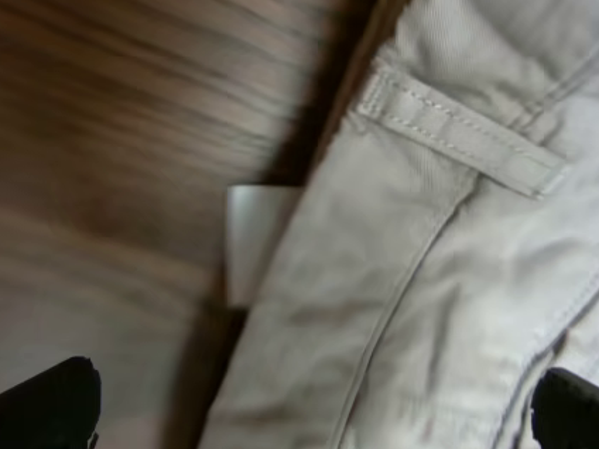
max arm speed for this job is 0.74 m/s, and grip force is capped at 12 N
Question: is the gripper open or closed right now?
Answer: open, the tips are wide apart

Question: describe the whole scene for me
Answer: a close-up of light beige stitched fabric, which fills the right side of the view. a small pale square pokes out from its edge over a blurry brown wood-look surface. dark gripper tips show in the two bottom corners.

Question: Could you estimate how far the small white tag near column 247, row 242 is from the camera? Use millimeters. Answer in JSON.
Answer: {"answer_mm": 133}

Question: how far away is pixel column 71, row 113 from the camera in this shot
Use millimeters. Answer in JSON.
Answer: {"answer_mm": 113}

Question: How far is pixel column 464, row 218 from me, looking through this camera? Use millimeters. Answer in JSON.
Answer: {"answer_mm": 137}

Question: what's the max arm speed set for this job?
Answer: 0.74 m/s

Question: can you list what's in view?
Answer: there's beige fabric with stitched seams and a strap-like loop, a small white piece sticking out from its edge, a brown wood-look surface, and two black gripper tips.

